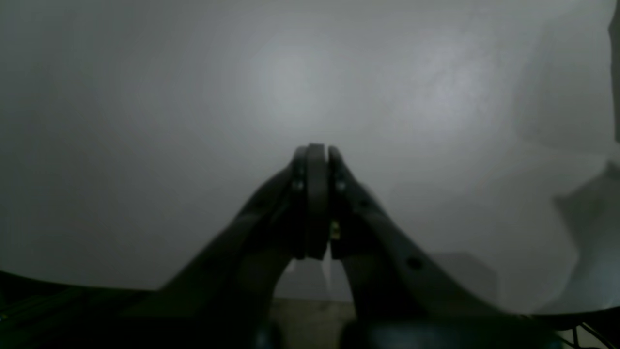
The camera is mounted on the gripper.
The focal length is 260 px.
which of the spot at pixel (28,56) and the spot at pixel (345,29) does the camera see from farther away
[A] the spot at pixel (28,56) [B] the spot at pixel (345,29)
[A]

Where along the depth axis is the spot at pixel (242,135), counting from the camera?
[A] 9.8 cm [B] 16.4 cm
[B]

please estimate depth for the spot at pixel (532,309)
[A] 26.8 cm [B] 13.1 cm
[B]

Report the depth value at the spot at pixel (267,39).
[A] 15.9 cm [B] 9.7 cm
[A]

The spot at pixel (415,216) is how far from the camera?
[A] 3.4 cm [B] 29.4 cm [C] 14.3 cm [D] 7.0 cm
[C]

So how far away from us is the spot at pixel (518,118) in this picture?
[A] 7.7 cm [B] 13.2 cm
[B]

